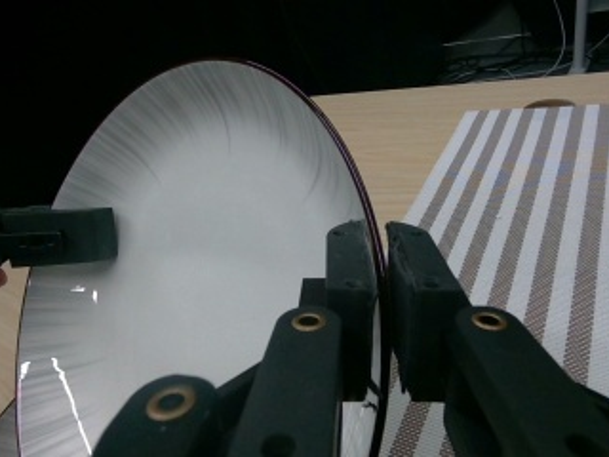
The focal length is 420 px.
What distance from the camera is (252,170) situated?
16.8 centimetres

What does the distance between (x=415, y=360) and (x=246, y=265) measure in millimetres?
103

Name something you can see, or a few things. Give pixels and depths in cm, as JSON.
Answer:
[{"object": "placemat", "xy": [604, 218], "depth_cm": 26.5}, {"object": "plate", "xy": [212, 237], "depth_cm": 17.7}]

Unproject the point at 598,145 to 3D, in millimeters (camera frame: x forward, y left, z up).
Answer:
(326, -247, 70)

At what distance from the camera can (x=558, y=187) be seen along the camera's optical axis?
304 millimetres

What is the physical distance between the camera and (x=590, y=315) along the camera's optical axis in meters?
0.216

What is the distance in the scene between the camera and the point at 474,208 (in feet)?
1.042

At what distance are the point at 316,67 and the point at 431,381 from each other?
5.691 feet

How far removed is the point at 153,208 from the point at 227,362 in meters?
0.077

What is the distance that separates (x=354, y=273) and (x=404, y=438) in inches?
6.33

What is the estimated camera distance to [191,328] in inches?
6.87

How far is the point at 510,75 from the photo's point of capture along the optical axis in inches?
73.15

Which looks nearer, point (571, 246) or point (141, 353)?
point (141, 353)

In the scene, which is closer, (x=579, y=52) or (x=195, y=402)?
(x=195, y=402)

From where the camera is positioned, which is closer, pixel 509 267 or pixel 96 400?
pixel 96 400

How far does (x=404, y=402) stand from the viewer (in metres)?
0.217

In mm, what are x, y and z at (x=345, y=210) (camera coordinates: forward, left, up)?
(127, -13, 6)

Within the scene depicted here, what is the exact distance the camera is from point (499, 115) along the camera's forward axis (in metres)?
0.418
